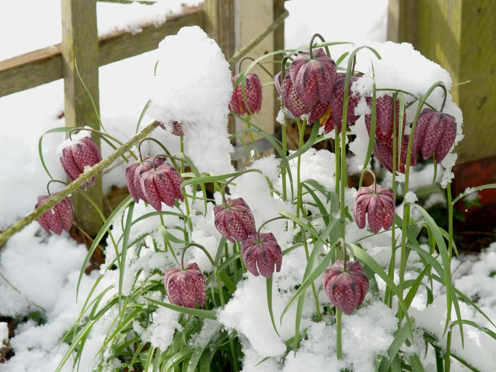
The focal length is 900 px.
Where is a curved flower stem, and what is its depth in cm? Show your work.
Pixel: (404, 190)
Edges: (399, 317), (434, 83)
Size in pixels = √((434 - 399)² + (317 - 83)²) = 237 px
Physical size ≈ 17.4 cm
Depth = focal length · physical size / size in pixels = 900 · 17.4 / 237 = 66.1 cm
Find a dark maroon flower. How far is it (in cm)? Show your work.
Pixel: (340, 101)
Edges: (340, 132), (343, 73)
Size in pixels = √((343 - 340)² + (132 - 73)²) = 59 px
Physical size ≈ 4.2 cm
Depth = focal length · physical size / size in pixels = 900 · 4.2 / 59 = 64.1 cm
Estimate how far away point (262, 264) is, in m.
0.65
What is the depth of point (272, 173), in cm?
74.6
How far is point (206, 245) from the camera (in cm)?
78.3
